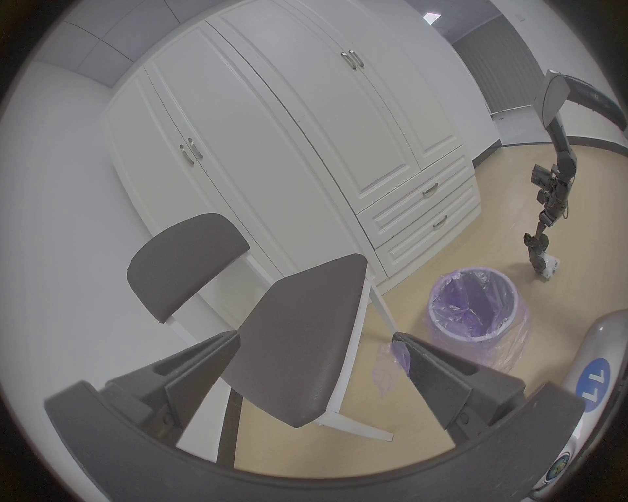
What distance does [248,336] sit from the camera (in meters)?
0.385

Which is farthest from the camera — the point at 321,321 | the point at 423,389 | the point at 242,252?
the point at 242,252

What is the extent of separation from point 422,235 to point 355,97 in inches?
27.72

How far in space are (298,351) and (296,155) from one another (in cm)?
63.2

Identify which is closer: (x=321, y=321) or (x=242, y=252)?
(x=321, y=321)

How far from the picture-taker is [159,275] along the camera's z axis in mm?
349

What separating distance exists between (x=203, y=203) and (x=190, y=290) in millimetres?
370

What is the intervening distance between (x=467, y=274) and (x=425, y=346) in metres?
0.489

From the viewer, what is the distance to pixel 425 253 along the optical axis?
0.802m

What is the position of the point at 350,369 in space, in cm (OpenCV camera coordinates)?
(6.5, 20.7, 25.7)

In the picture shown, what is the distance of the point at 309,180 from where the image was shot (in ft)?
2.060

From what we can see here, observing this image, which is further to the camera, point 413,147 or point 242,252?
point 413,147

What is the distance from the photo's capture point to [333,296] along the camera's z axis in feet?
1.099

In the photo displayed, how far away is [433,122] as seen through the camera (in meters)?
0.597

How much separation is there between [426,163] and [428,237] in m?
0.367

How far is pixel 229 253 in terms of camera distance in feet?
1.726

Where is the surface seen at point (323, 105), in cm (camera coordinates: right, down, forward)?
(4.0, -58.1, 54.2)

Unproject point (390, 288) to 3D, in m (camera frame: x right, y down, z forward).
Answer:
(0.404, 0.193, 0.834)

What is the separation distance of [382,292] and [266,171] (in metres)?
0.783

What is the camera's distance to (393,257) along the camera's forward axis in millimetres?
773

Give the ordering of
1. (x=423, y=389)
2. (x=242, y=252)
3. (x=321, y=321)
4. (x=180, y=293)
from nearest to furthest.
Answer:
(x=423, y=389) → (x=321, y=321) → (x=180, y=293) → (x=242, y=252)

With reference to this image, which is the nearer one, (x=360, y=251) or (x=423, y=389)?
(x=423, y=389)

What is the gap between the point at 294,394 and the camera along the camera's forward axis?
0.186m
